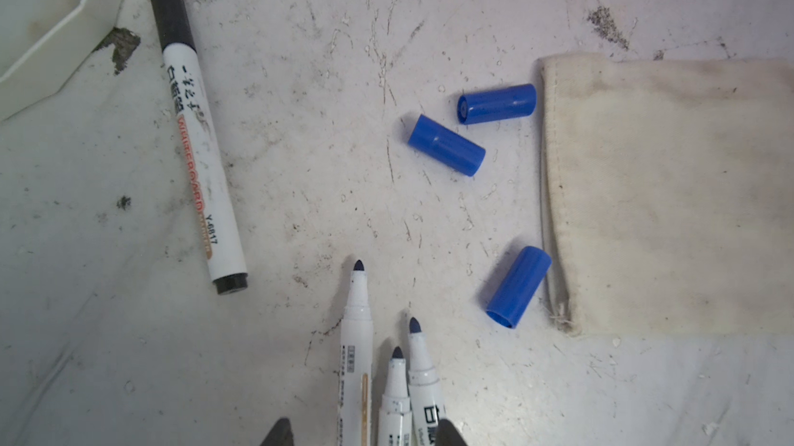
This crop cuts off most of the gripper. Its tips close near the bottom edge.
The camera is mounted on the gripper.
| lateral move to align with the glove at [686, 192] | right 16 centimeters |
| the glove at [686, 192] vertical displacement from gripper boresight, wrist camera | up 4 centimeters |
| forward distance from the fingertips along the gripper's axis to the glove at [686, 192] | 9 centimeters |
